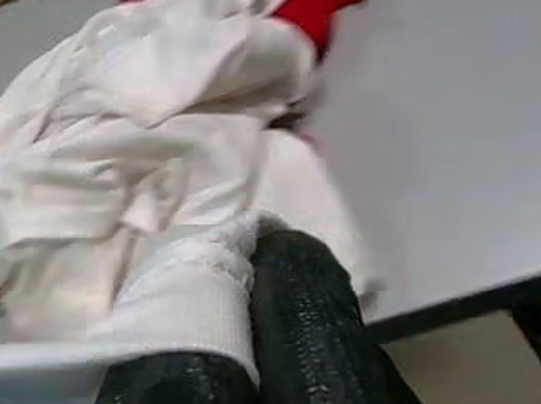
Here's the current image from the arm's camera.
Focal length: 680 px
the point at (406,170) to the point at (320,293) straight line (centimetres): 31.4
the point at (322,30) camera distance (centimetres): 50.9
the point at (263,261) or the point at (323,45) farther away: point at (323,45)
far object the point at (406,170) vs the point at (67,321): point at (406,170)
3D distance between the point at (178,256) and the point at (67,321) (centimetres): 23.7
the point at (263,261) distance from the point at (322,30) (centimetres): 44.5
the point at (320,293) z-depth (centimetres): 7.7
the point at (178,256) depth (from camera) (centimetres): 8.2
